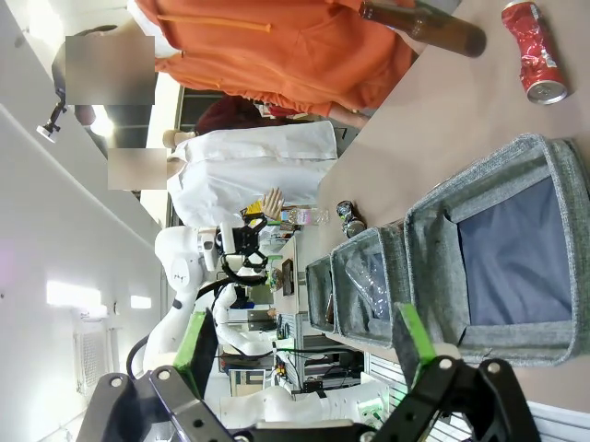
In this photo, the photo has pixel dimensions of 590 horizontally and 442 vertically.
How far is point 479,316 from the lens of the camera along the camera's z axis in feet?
1.365

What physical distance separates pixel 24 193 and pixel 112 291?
172.4 centimetres

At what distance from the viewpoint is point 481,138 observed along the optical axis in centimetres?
42.3

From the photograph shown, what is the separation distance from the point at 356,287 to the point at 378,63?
1.753 ft

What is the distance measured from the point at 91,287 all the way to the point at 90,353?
2.097ft

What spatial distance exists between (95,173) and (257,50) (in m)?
3.149

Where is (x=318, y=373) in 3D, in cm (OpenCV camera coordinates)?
(18.7, 118.2, 251.1)

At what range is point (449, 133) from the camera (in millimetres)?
498

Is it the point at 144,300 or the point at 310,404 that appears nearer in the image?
the point at 310,404

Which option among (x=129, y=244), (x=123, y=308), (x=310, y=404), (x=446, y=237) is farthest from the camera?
(x=129, y=244)

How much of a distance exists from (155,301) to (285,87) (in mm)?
4808

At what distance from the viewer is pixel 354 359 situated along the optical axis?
2.390m

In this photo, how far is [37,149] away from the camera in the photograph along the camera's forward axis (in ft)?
6.383

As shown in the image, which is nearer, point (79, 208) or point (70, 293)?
point (70, 293)

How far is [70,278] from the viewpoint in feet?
7.761

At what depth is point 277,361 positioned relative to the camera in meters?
2.601

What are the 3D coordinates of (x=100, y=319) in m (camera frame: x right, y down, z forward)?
(-1.939, 0.917, 2.814)

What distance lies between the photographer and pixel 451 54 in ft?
1.533

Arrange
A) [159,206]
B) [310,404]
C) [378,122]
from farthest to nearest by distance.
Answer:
1. [159,206]
2. [310,404]
3. [378,122]

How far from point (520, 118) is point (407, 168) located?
1.030ft

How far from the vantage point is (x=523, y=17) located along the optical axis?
0.261 metres

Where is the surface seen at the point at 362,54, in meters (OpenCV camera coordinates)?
(0.141, -0.364, 0.624)

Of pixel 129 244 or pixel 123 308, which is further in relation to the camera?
pixel 129 244
